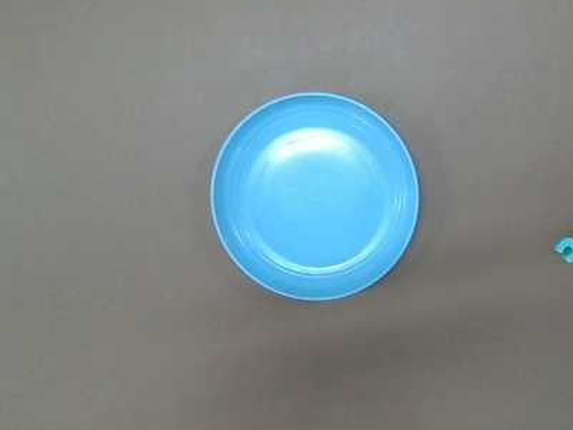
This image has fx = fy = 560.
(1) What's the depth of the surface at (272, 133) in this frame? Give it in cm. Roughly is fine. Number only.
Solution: 54
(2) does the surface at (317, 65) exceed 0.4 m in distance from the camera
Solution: yes
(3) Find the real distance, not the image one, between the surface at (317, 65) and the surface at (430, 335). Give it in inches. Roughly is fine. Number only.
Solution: 11
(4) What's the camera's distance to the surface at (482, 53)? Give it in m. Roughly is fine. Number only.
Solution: 0.52
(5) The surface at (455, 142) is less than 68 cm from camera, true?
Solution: yes
